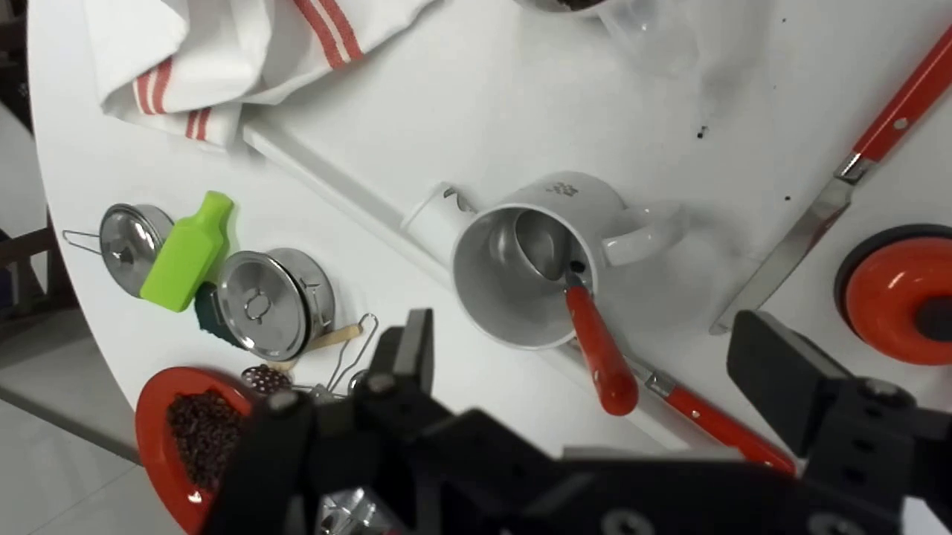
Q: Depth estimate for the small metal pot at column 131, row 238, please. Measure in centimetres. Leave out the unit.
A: 52.1
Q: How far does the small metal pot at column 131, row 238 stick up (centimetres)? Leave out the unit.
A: 4.0
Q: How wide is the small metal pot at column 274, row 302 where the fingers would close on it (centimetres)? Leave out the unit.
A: 10.1
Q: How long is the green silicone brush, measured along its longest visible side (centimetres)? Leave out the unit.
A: 12.0
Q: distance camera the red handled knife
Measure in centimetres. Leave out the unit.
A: 25.6
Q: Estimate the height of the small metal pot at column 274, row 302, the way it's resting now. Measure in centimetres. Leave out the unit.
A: 4.3
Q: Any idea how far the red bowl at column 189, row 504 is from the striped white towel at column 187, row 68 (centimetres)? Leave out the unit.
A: 51.0
